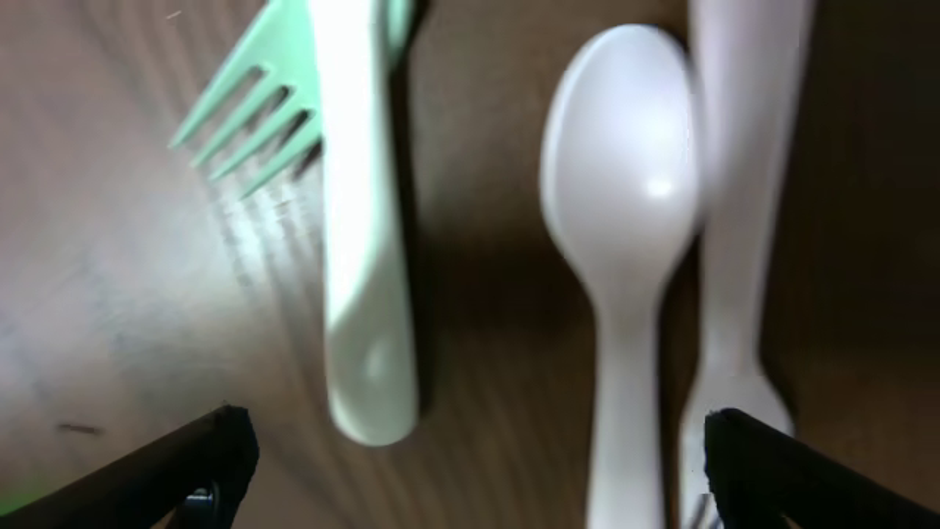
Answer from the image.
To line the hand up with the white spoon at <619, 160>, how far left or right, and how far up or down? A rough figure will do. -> right by 32 mm; up by 47 mm
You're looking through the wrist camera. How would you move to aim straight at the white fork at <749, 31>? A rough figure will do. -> right by 56 mm; up by 73 mm
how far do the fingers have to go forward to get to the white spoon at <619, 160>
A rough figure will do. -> around 30 mm
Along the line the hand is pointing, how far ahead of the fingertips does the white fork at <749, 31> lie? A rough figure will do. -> around 35 mm
